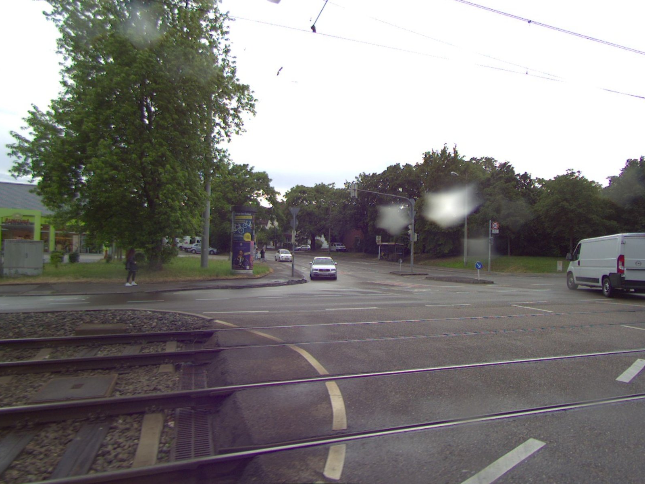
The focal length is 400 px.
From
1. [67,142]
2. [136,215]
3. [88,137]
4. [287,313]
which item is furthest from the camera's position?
[136,215]

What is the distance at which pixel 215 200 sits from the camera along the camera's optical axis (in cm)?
5695

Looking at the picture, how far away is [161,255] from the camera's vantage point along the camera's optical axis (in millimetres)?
20234

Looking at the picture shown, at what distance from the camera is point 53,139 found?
51.7ft

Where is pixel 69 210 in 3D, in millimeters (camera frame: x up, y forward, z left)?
(1468, 19512, 12446)

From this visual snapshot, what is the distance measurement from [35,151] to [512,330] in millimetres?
18526

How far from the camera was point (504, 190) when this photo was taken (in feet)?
138

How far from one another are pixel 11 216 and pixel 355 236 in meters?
49.4

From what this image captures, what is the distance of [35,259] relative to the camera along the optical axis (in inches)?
702

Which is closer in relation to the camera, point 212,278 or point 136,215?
point 136,215

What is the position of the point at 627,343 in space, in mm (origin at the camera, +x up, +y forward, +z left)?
(-1637, 6692, -5126)

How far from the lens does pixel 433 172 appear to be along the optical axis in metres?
48.2

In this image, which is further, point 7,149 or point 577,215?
point 577,215

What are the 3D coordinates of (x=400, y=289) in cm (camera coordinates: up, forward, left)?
(-182, 1584, -310)

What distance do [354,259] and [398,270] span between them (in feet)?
76.9

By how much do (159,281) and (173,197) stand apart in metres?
3.63

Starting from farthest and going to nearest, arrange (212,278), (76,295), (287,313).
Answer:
(212,278) > (76,295) > (287,313)

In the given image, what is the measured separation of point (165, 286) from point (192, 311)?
857 cm

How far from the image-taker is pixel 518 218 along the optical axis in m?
40.1

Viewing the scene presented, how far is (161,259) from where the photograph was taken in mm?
20325

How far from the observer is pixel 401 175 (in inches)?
2210

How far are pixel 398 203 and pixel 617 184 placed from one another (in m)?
26.3

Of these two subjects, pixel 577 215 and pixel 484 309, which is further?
pixel 577 215
